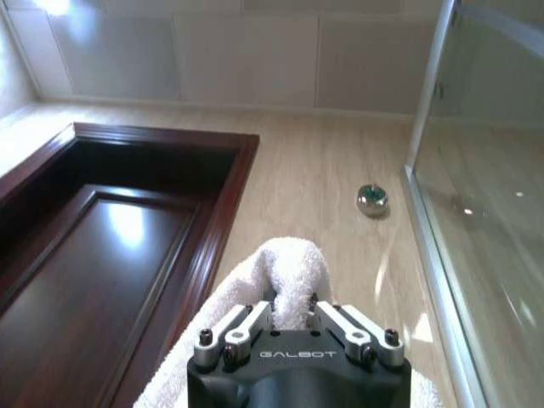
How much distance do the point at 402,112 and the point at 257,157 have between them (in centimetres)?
66.0

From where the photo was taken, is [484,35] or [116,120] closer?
[484,35]

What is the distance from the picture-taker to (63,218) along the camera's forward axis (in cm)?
100.2

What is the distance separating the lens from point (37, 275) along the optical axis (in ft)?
2.77

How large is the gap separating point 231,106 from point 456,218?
98.2cm

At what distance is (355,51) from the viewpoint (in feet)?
3.70

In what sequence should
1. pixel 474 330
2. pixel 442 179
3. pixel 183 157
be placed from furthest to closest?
pixel 183 157 > pixel 442 179 > pixel 474 330

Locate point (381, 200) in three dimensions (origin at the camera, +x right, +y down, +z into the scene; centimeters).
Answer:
(32.1, -1.9, 83.4)

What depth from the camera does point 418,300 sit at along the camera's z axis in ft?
2.08

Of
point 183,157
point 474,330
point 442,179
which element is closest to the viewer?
point 474,330

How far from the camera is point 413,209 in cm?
80.8

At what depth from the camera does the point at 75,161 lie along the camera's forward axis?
3.715ft

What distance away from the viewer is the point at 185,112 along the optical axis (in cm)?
128.7

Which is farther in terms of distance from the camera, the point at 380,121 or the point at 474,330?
the point at 380,121

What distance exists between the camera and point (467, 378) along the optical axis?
495 mm

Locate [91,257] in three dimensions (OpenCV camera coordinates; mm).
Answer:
(-594, 118, 887)

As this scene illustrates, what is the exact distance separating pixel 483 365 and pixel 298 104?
3.225 ft

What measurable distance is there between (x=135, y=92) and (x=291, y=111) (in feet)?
2.51

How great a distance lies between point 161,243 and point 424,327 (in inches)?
30.68

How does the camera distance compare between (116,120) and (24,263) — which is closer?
(24,263)

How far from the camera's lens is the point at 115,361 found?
0.67 metres

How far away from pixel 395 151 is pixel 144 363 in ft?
3.14

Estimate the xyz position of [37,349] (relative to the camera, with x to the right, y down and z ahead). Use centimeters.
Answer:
(-60.3, 27.0, 69.8)
